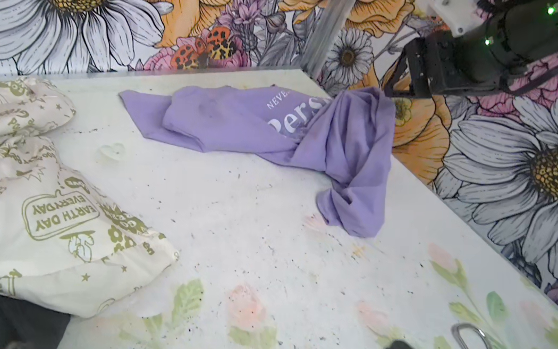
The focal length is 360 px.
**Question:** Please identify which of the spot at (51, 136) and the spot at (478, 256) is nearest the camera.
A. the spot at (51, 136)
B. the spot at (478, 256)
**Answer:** A. the spot at (51, 136)

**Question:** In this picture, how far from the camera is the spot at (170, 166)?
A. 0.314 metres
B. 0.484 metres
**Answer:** B. 0.484 metres

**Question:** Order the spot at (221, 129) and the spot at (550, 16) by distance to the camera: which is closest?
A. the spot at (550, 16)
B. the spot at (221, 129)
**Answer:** A. the spot at (550, 16)

